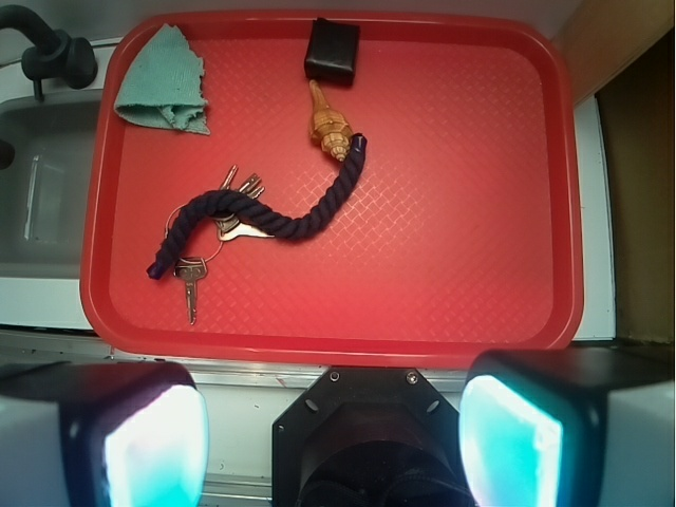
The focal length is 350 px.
Operator: What's the minimum gripper opening that fits around the black box?
Robot: 43 millimeters
Operator: Could you tell me how far apart the blue cloth at (161, 85) and the black box at (332, 51) really are?
Robot: 151 millimeters
Operator: What is the depth value of the black box?
Robot: 291 millimeters
